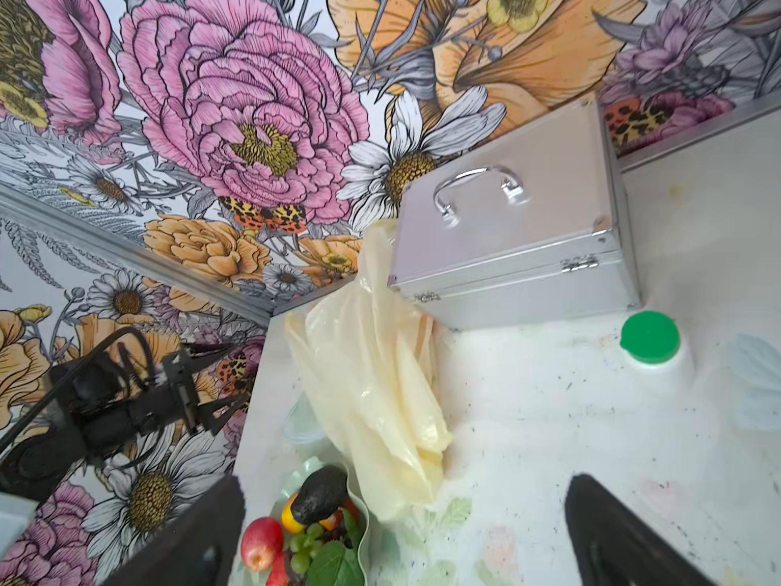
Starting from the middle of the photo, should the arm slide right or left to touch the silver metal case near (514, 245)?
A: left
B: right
B
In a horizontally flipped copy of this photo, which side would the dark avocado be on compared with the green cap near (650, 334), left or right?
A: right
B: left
A
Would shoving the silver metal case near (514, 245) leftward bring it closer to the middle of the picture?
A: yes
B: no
A
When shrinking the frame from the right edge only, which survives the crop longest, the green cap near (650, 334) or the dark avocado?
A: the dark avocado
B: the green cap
A
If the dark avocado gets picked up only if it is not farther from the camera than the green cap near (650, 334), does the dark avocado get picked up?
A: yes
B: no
B
